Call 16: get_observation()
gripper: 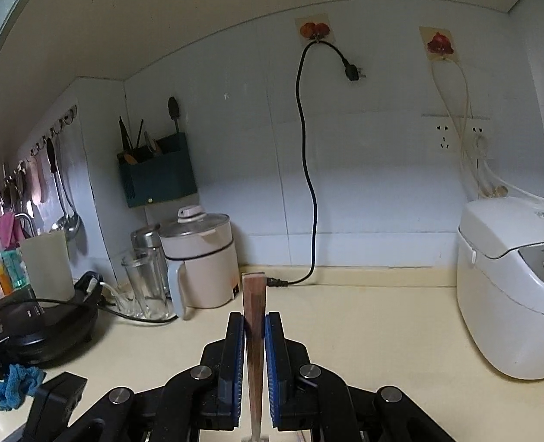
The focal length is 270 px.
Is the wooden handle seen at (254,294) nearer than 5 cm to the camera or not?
No
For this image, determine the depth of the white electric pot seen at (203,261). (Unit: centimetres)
53.3
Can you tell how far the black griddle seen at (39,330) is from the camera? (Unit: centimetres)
33.4
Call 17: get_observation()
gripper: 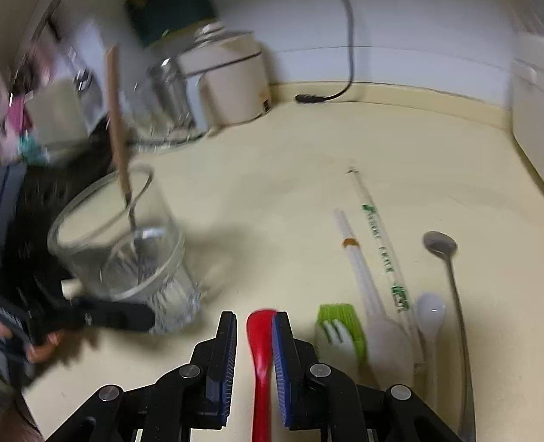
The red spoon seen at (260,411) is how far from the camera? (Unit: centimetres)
11.9
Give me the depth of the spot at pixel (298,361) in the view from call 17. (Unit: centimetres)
8.0
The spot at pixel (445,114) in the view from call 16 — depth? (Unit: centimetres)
43.4
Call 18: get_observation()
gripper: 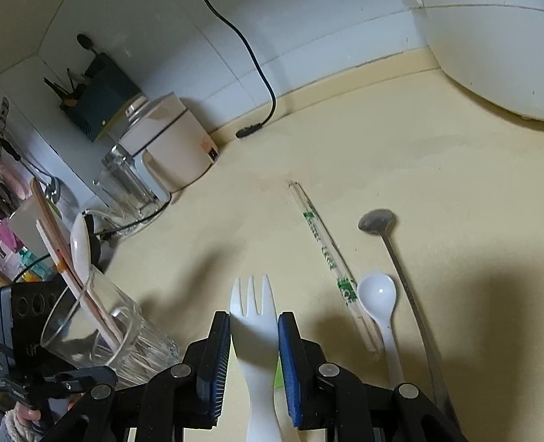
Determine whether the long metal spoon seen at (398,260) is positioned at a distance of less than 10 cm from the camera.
No
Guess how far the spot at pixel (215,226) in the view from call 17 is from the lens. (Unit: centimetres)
27.9
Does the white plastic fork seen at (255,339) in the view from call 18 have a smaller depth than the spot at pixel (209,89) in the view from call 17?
Yes
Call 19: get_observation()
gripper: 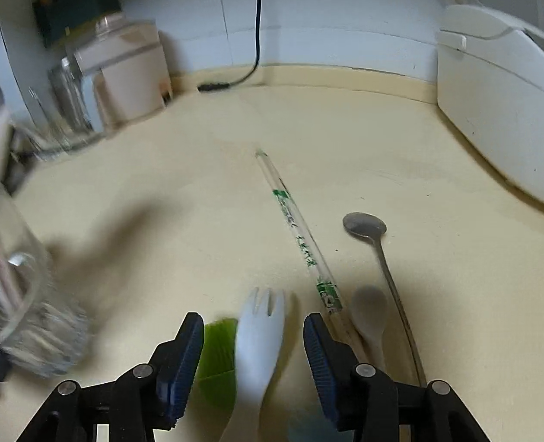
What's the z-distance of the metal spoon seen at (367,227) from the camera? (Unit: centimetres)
18.3
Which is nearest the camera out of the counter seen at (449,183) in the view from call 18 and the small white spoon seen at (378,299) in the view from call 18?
small white spoon
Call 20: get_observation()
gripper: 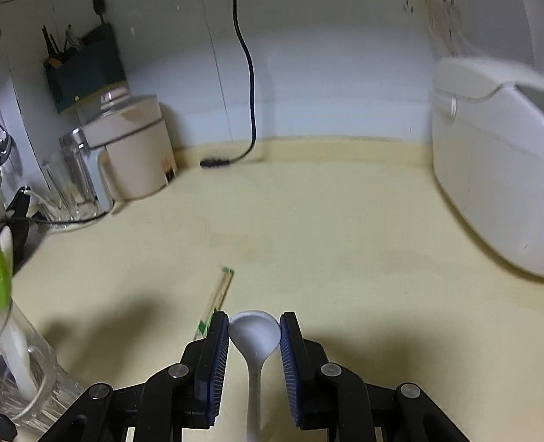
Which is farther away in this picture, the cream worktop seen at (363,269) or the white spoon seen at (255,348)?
cream worktop
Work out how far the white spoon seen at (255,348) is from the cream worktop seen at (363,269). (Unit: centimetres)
16.8
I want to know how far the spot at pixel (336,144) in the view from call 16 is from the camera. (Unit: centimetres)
53.6
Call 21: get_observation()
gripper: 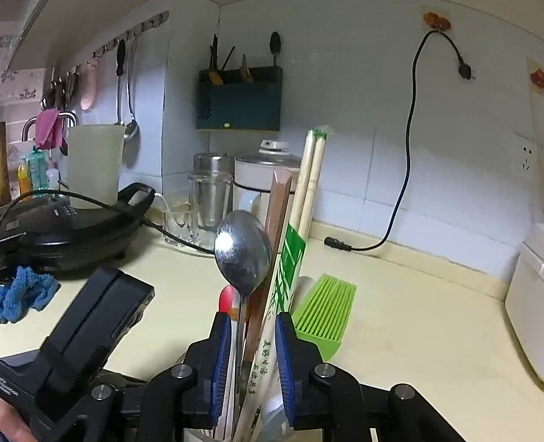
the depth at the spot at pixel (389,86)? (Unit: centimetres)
49.6
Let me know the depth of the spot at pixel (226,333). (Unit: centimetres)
9.5
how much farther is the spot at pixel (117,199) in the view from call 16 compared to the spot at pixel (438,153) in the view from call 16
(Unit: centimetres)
20.6
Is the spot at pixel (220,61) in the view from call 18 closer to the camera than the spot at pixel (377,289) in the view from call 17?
No
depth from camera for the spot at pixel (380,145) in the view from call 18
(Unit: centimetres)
28.0
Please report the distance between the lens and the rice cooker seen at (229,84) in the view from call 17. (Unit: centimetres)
45.8
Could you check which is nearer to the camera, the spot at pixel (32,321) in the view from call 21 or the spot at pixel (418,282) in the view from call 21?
spot at pixel (32,321) in the view from call 21
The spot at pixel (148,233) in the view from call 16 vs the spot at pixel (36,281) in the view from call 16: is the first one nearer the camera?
No
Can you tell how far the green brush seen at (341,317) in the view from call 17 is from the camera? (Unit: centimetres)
15.7
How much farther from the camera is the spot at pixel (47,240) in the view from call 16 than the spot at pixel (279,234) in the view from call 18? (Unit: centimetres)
17.0
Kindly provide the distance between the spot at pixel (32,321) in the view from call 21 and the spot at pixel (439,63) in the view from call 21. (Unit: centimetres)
87.8
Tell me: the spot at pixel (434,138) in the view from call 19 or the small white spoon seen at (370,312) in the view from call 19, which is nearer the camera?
small white spoon seen at (370,312) in the view from call 19
